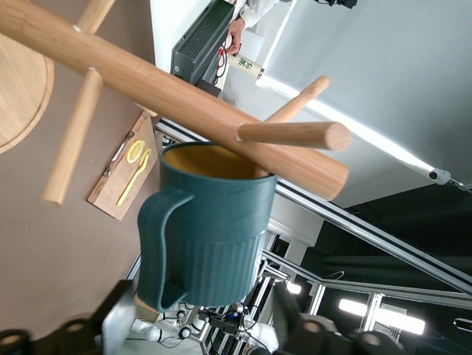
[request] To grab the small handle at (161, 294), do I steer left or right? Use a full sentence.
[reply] The small handle at (161, 294) lies to the gripper's left.
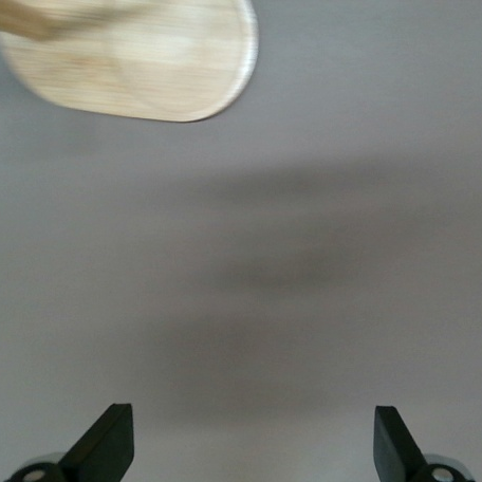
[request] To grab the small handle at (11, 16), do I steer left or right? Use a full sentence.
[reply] The small handle at (11, 16) lies to the gripper's left.
